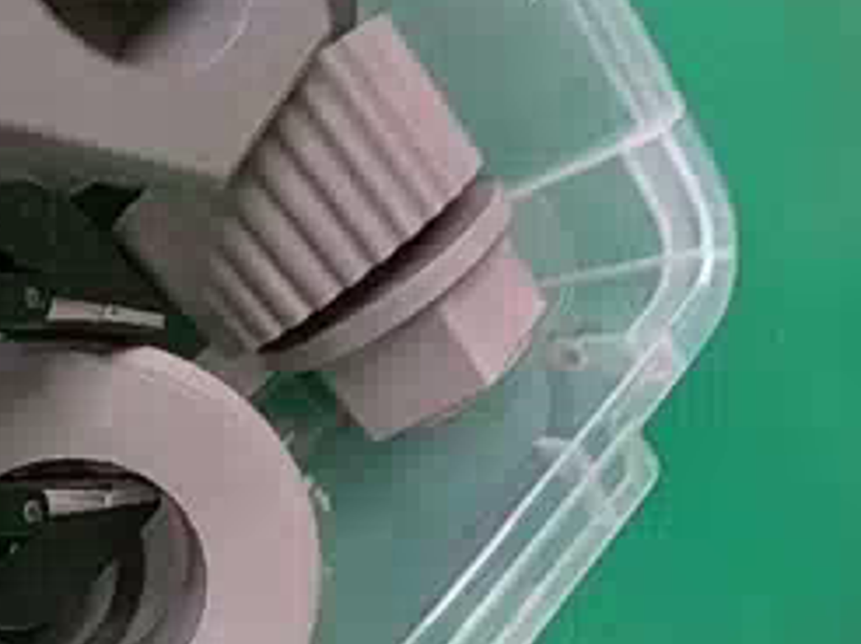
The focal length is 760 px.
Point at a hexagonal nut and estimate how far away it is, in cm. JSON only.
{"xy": [421, 372], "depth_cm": 23.4}
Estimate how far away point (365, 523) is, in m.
0.230
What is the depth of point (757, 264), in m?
0.446
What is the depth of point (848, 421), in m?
0.488
